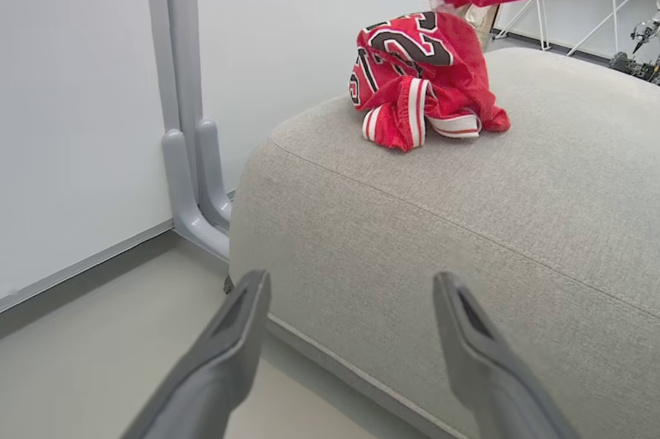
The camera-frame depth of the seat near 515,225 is 14.3 inches.
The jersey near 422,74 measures 6.1 inches across.
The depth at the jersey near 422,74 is 16.3 inches.
